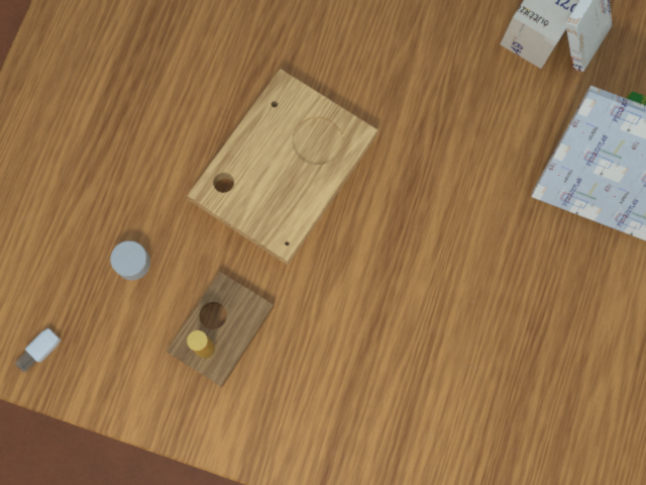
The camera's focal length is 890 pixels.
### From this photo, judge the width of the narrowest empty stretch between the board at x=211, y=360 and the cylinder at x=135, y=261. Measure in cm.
Around 5.8 centimeters

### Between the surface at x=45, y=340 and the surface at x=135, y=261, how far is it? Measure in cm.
Around 10.6 centimeters

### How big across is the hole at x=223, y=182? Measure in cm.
Around 2.0 centimeters

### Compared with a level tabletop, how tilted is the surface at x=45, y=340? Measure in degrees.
Around 2 degrees

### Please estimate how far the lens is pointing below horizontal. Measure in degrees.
Around 77 degrees

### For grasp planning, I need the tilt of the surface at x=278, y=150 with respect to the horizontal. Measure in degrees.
Around 0 degrees

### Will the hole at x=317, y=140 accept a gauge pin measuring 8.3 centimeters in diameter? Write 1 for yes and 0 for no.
0

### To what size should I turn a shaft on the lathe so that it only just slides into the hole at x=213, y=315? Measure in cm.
Around 2.5 centimeters

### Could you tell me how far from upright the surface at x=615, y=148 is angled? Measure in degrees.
Around 28 degrees

